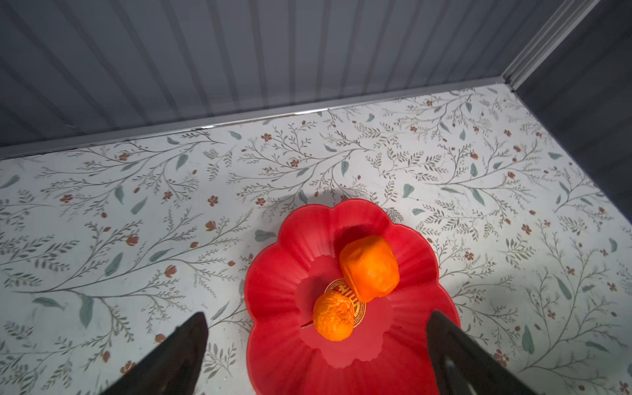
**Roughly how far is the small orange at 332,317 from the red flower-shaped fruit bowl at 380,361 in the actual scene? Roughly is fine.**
About 9 centimetres.

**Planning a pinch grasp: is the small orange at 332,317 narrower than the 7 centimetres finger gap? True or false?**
True.

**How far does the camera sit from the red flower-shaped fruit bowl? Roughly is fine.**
About 28 centimetres.

